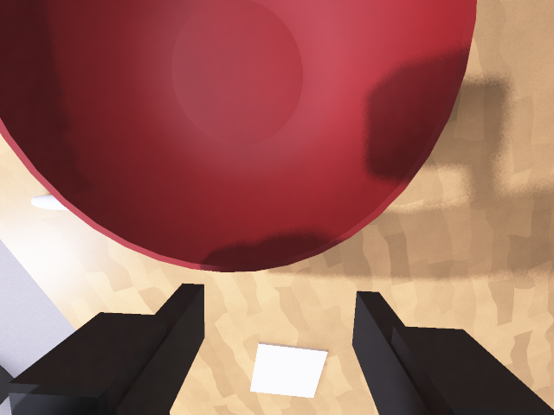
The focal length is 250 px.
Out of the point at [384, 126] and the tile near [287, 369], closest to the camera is the point at [384, 126].
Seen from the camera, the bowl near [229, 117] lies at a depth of 130 millimetres.
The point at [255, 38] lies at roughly 118 millimetres from the camera.
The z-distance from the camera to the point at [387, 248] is 163 millimetres.
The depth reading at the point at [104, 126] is 114 millimetres.
